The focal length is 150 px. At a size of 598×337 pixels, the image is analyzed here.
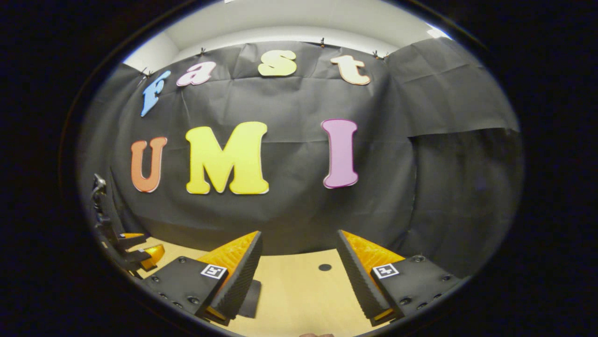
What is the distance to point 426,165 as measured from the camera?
56.7cm

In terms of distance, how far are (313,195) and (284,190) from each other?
0.381 ft

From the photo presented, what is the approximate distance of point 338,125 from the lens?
55.9cm

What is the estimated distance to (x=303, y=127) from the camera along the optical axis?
56.5cm

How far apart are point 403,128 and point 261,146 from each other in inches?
27.68

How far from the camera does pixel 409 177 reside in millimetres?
649

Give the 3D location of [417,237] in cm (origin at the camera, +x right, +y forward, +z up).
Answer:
(67.8, 60.3, -43.1)

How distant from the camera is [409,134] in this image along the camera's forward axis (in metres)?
0.62

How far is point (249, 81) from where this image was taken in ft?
1.67

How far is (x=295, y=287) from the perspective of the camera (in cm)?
38.7

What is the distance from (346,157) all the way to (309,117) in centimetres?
23.6

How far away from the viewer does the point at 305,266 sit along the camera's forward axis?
52.7cm

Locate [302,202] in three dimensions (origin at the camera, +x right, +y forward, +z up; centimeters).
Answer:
(0.8, 58.4, -13.8)

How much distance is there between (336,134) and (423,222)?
2.347 ft

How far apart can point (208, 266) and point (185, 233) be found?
0.68 meters

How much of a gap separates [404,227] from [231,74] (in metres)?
1.28

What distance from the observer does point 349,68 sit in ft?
1.92

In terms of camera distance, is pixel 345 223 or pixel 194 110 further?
pixel 345 223

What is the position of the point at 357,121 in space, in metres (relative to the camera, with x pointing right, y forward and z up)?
(0.247, 0.589, 0.244)
